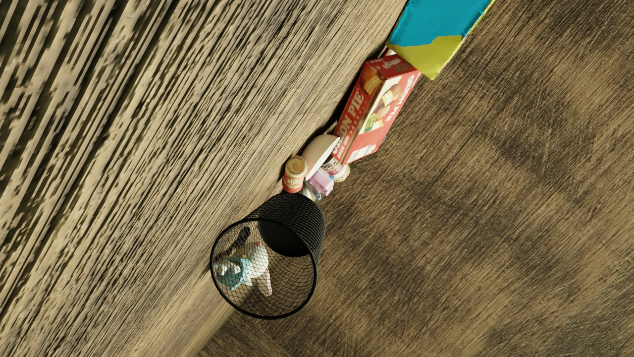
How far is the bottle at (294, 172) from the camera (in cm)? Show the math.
Edge pixels: (299, 155), (289, 192)
True span ≈ 7.4 cm
Span in pixels = √((299 − 289)² + (192 − 155)²) = 38 px
Focal length ≈ 450 px
Depth = focal length × true span ÷ span in pixels = 450 × 7.4 ÷ 38 = 87.6 cm
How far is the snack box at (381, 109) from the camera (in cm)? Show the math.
Edge pixels: (400, 56), (339, 162)
True span ≈ 24.7 cm
Span in pixels = √((400 − 339)² + (162 − 56)²) = 122 px
Depth = focal length × true span ÷ span in pixels = 450 × 24.7 ÷ 122 = 91.1 cm
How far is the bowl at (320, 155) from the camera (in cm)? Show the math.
Edge pixels: (339, 137), (305, 179)
True span ≈ 10.9 cm
Span in pixels = √((339 − 305)² + (179 − 137)²) = 54 px
Depth = focal length × true span ÷ span in pixels = 450 × 10.9 ÷ 54 = 90.8 cm
